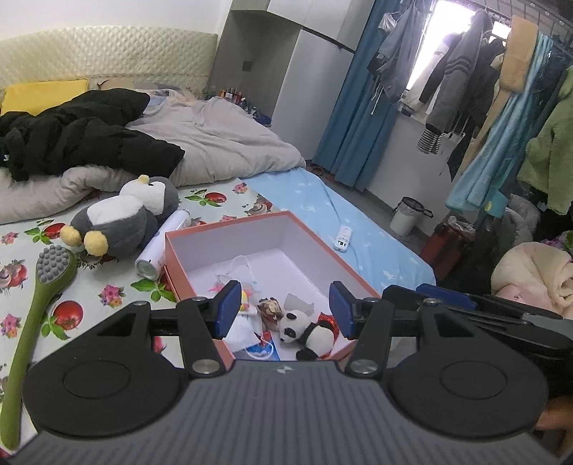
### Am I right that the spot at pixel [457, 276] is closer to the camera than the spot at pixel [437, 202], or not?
yes

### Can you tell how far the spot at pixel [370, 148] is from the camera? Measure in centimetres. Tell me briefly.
236 centimetres.

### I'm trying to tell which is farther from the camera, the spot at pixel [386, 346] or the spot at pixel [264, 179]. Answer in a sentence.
I'd go with the spot at pixel [264, 179].

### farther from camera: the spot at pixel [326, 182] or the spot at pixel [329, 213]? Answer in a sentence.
The spot at pixel [326, 182] sits farther back.

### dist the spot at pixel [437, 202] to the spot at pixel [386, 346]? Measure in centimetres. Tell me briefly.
244 centimetres or so.

